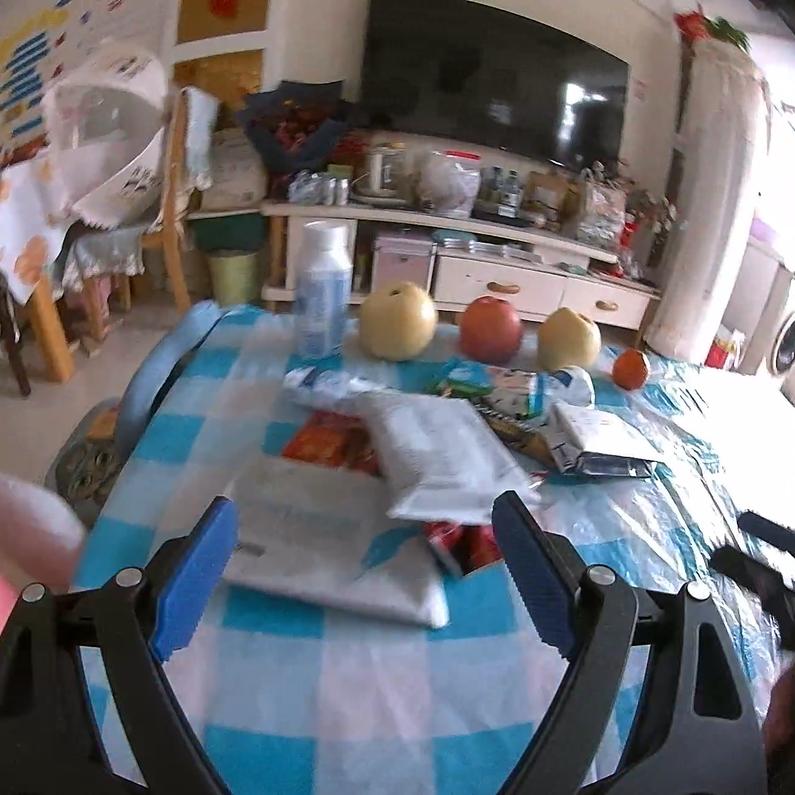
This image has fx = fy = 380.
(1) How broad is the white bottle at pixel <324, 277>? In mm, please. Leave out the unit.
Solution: 52
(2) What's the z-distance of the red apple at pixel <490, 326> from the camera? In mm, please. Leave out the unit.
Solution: 378
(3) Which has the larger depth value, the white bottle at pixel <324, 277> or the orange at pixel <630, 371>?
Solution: orange
